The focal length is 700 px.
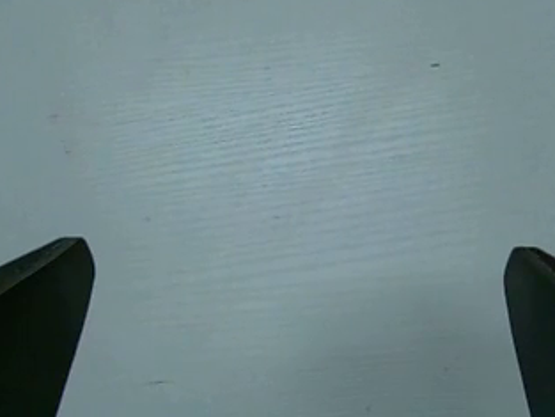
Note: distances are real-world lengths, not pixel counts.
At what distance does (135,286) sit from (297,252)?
84mm

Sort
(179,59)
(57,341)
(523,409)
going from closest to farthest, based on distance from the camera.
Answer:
(57,341), (523,409), (179,59)

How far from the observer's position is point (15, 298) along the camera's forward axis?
0.120 meters

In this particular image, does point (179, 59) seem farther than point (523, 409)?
Yes

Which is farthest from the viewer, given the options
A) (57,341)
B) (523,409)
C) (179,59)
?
(179,59)

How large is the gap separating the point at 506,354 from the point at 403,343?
0.048 m

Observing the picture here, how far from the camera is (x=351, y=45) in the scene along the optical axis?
1.172 ft

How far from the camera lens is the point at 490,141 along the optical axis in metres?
0.338

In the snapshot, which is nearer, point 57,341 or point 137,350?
point 57,341

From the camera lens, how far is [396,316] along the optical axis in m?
0.333

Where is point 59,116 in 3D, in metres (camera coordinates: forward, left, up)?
(0.380, 0.117, 0.050)

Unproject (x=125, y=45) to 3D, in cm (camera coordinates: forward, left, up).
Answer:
(37.9, 8.2, 8.8)

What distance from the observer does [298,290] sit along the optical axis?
13.53 inches

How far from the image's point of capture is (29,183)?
1.237 feet

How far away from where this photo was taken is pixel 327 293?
341 millimetres

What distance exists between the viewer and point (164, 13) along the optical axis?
0.378 metres

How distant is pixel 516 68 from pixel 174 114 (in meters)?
0.178

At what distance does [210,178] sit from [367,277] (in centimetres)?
9.5

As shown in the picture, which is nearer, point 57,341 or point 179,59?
point 57,341

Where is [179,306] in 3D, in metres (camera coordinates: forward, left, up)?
(0.353, 0.048, -0.048)

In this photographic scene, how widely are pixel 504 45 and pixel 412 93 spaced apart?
0.174ft

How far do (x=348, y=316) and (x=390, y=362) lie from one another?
0.030 meters

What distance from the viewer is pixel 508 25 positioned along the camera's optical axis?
0.345m
